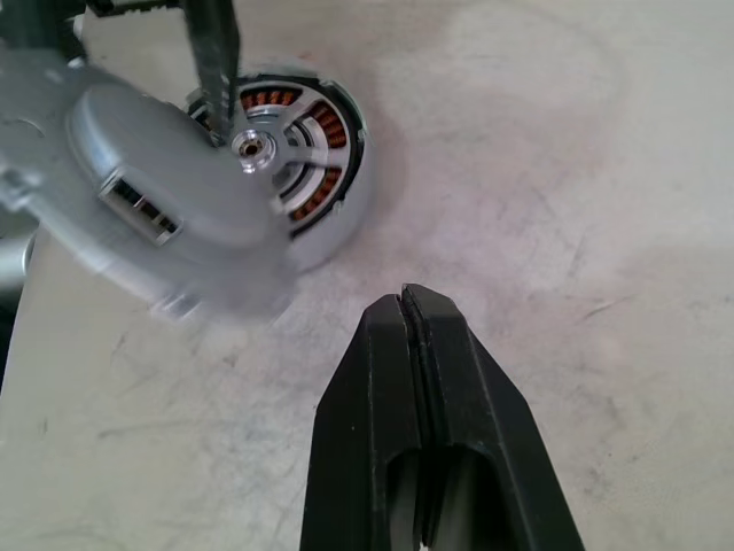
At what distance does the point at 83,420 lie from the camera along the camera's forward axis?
7.11 inches

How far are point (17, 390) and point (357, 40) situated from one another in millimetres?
242

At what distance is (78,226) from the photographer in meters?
0.09

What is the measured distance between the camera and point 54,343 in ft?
0.65

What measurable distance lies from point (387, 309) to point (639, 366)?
12.4 cm

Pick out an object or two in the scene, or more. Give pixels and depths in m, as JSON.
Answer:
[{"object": "motor housing", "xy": [310, 148], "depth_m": 0.195}]

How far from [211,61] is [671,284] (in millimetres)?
183

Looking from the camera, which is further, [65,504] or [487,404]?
[65,504]

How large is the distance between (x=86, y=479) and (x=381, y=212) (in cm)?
16.0

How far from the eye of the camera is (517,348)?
0.557 feet

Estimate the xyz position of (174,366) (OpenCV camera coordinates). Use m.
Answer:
(-0.077, 0.038, 0.186)

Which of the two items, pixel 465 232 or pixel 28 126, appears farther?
pixel 465 232

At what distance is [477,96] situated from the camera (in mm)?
227

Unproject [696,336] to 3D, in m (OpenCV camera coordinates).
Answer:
(0.121, 0.023, 0.162)

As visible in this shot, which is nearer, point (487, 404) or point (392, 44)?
point (487, 404)

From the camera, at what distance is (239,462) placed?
0.17 meters

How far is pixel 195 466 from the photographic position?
0.552 ft

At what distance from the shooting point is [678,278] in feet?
0.56
